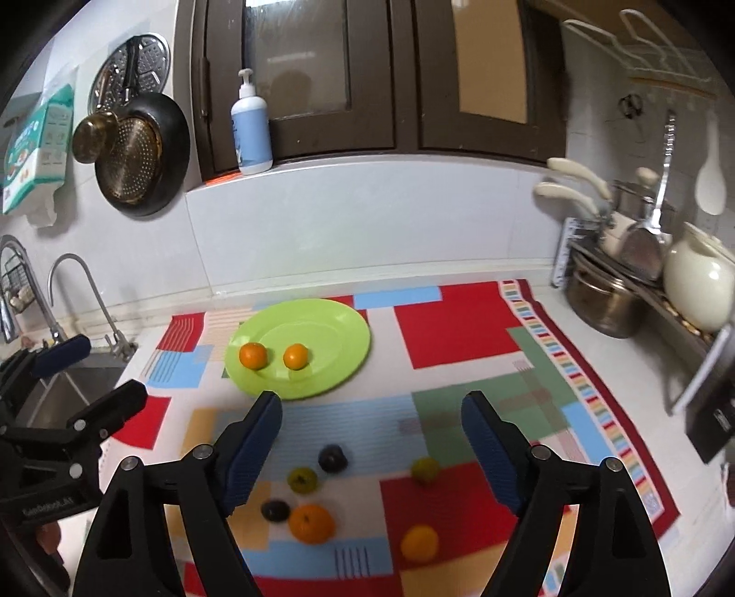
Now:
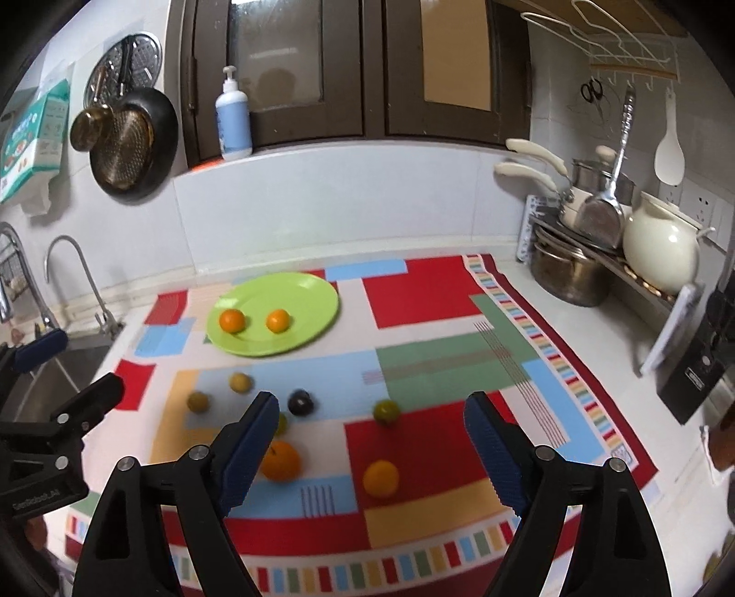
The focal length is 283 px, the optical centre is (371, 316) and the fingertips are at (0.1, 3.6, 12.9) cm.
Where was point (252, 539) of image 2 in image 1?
out of view
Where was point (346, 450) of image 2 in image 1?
[382, 510]
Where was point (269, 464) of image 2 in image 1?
[302, 529]
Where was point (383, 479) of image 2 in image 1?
[422, 545]
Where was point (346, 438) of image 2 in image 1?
[382, 496]
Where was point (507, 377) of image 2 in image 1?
[547, 424]
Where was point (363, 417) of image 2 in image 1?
[400, 473]
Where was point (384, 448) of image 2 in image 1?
[423, 509]
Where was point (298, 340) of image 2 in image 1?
[329, 381]
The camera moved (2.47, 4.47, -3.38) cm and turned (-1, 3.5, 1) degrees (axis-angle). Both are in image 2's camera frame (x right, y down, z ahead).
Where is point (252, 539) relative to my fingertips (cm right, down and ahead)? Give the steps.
Match in image 1: out of view, so can't triangulate
Depth ≈ 17.4 cm
Right of the camera ≈ -10.5 cm
Down from the camera ≈ 19.7 cm
From the fingertips = (right, down, depth) - fingertips = (-10.5, 19.7, 17.4) - (0.1, 3.6, 12.9) = (-10.6, 16.1, 4.5) cm
Would the fingertips close on that exact spot? no
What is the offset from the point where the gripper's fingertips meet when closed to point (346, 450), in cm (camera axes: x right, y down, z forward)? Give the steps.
Match in image 1: (382, 510)
Lens distortion: too large to triangulate
Depth ≈ 25.7 cm
Right of the camera ≈ -2.5 cm
Down from the camera ≈ 13.3 cm
From the fingertips = (right, down, depth) - fingertips = (-2.5, 13.3, 25.7) - (0.1, 3.6, 12.9) = (-2.6, 9.7, 12.8) cm
Would the fingertips close on that exact spot? no
